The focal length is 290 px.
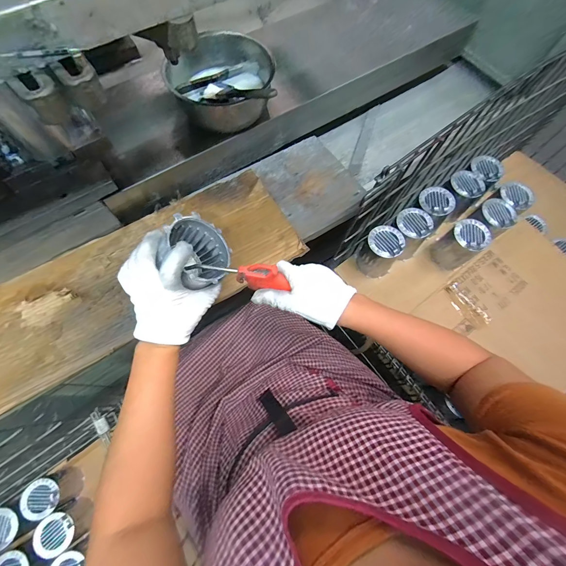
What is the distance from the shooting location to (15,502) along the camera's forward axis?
72.8 cm

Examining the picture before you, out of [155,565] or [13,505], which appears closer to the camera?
[155,565]

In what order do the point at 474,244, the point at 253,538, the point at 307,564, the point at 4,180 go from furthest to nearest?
the point at 474,244, the point at 4,180, the point at 253,538, the point at 307,564

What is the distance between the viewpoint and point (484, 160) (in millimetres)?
785

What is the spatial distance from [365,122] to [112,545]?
2.882ft

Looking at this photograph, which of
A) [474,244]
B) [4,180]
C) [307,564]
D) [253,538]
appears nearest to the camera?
[307,564]

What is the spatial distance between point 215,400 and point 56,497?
0.56m

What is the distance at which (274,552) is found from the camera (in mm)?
220

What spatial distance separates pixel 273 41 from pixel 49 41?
60.6cm

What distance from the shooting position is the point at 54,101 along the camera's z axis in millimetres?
257

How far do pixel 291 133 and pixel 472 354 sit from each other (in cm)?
52.9

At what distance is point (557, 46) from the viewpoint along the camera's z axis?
60.5 centimetres

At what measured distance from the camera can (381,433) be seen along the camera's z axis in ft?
0.89

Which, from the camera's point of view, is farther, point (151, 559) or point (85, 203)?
point (85, 203)

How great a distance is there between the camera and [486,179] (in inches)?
30.06

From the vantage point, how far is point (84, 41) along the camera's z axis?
259mm

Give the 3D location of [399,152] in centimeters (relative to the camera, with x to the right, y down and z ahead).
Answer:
(27.8, -31.0, 69.5)

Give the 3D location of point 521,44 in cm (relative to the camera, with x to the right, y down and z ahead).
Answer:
(54.1, -54.1, 66.2)

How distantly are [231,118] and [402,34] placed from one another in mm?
473

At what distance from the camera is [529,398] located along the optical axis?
266mm

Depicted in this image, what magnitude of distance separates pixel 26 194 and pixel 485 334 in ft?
3.18

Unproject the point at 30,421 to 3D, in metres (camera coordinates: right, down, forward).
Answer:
(-0.956, 0.523, 1.105)

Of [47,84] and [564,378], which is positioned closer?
[47,84]
